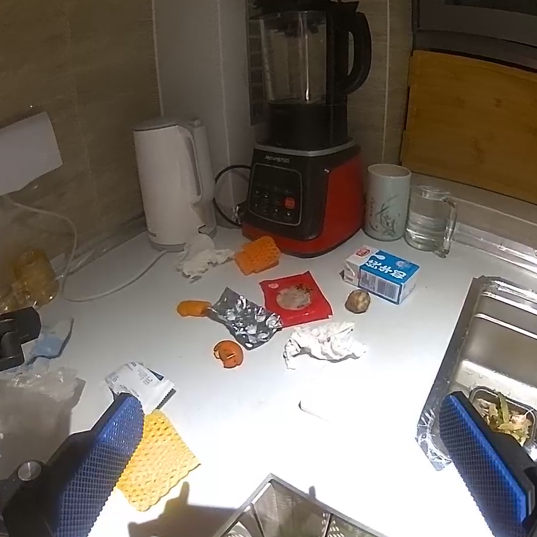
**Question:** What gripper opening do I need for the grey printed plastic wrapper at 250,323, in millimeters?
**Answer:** 56

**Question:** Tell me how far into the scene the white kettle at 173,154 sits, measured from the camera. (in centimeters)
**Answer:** 56.8

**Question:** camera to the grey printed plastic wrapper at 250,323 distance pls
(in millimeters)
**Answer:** 495

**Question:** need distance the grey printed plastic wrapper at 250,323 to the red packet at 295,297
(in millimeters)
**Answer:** 84

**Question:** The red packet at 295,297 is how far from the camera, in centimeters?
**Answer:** 53.6

